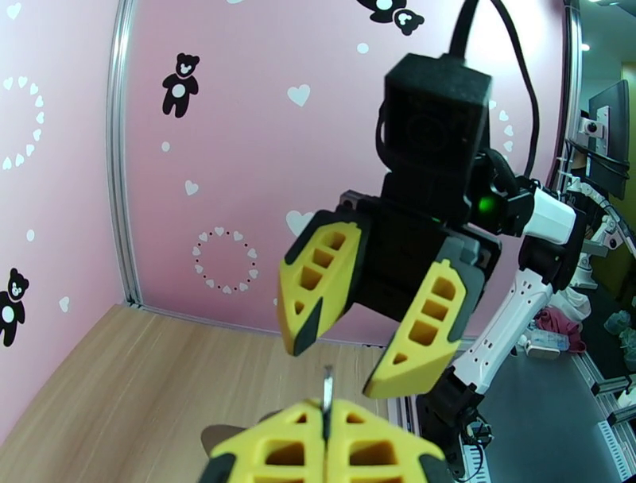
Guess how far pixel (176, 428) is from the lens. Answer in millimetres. Maybe 461 mm.
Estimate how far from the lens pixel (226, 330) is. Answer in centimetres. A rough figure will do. It's roughly 73 cm from the lens.
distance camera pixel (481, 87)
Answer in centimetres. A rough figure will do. Close to 11 cm.
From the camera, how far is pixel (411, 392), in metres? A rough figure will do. Looks like 0.12 m.
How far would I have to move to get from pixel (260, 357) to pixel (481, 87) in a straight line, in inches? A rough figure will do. 26 in or so.
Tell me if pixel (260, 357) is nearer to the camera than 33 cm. No.
